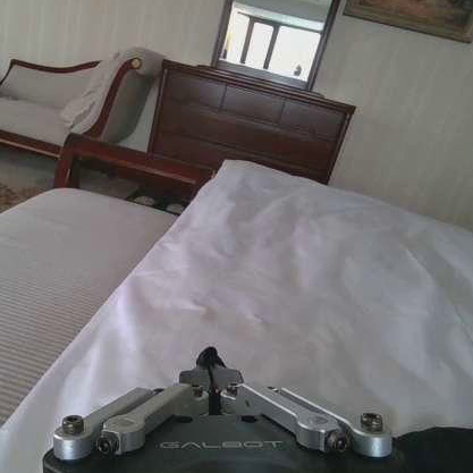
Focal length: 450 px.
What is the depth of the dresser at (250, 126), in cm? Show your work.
Actual size ≈ 114.1 cm
Opposite edges: (157, 104), (340, 149)
Size in pixels = sqrt((340 - 157)^2 + (149 - 104)^2) = 188 px
Depth = focal length * actual size / size in pixels = 450 * 114.1 / 188 = 273.1 cm
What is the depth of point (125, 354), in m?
0.397
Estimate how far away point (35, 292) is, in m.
0.767
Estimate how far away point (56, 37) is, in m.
3.121
